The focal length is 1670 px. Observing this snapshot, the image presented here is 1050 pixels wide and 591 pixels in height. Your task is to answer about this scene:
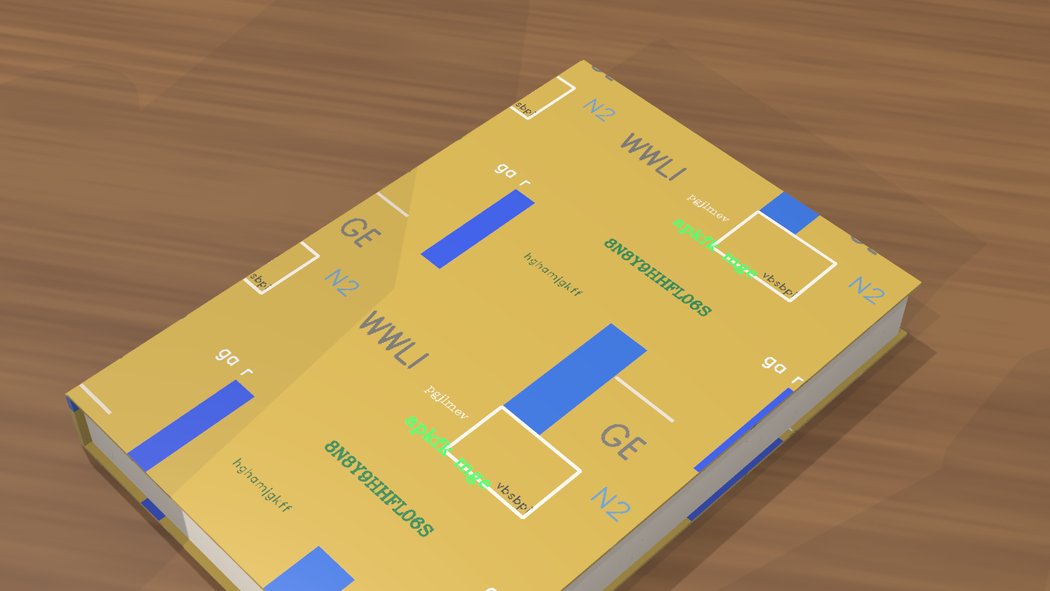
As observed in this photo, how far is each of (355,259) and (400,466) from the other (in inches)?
2.53

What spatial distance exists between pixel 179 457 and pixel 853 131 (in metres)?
0.216

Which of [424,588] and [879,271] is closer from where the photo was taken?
[424,588]

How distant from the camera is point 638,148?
439 millimetres

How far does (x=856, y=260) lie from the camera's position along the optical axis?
0.413 m

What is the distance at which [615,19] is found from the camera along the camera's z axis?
0.507 m

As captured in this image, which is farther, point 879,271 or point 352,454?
point 879,271

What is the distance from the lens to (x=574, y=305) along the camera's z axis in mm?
403

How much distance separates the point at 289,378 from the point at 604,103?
0.402 ft

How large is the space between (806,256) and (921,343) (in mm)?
38

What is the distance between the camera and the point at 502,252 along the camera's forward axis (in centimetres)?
41.4

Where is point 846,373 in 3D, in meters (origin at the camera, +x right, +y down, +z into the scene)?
(0.079, 0.019, 0.411)

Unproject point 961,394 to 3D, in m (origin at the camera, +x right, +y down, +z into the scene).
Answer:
(0.108, 0.024, 0.412)

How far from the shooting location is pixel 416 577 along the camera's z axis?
35.1 cm

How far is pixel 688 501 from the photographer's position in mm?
380

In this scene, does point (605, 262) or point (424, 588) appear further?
point (605, 262)

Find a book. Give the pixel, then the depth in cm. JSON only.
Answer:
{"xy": [499, 363], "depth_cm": 39.0}

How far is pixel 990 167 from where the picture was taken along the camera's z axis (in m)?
0.465
